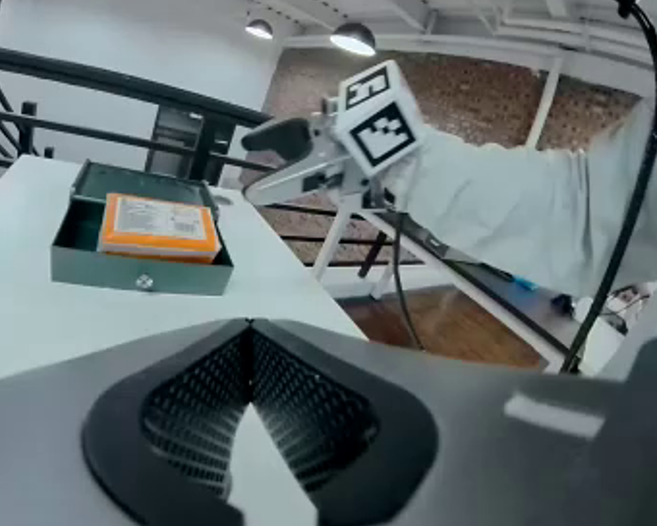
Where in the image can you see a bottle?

not in frame

Where in the image do you see any box, and how far from the camera (in m)?

(138,262), 0.314 m

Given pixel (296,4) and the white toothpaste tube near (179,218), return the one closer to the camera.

no white toothpaste tube in this image

